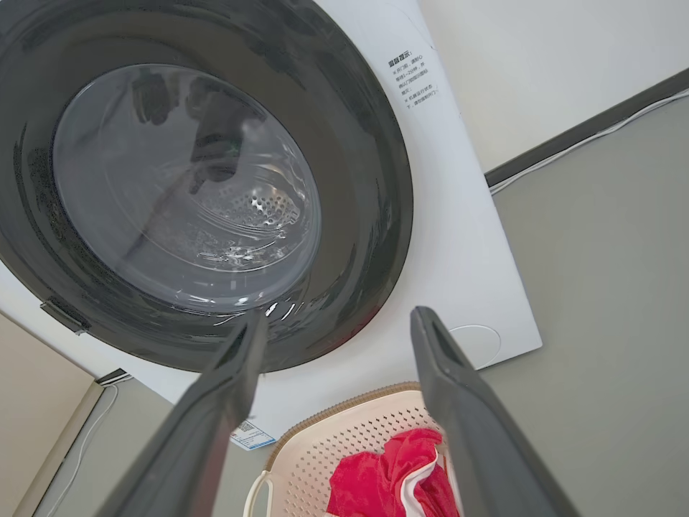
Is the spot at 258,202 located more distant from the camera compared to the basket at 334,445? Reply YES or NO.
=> NO
